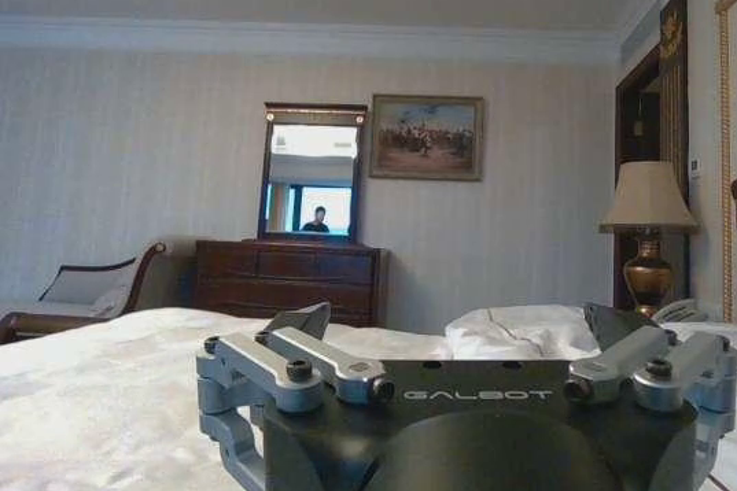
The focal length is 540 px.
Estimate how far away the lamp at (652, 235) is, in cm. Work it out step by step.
Physical size ≈ 56.4 cm
Edge pixels: (621, 164), (672, 281)
Size in the image = sqrt((672 - 621)^2 + (281 - 164)^2) = 128 px
Depth = focal length * physical size / size in the image = 540 * 56.4 / 128 = 237.9 cm
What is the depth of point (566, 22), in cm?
367.8
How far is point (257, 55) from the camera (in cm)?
391.6
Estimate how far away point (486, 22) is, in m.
3.729
